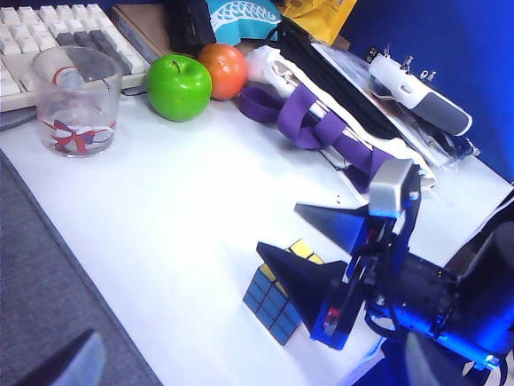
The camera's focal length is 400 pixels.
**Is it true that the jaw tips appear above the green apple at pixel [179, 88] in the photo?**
no

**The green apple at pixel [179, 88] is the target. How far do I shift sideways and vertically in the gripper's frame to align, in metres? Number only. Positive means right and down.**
[-0.13, 0.06]

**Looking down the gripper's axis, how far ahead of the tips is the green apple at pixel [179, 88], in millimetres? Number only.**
404

